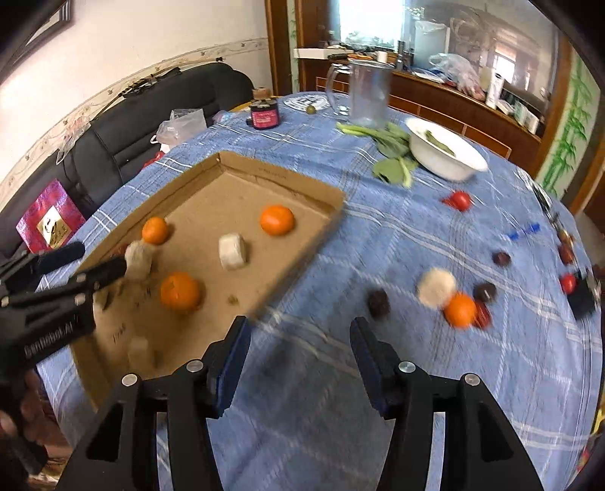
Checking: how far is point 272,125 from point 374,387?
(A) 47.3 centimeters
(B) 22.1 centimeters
(A)
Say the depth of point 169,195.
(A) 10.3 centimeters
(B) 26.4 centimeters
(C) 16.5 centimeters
(B)
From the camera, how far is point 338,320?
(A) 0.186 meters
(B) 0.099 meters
(A)
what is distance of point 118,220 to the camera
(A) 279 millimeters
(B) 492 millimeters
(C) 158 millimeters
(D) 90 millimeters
(A)
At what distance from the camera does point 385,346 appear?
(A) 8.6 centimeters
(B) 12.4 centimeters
(A)
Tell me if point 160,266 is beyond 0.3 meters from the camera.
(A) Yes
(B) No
(B)
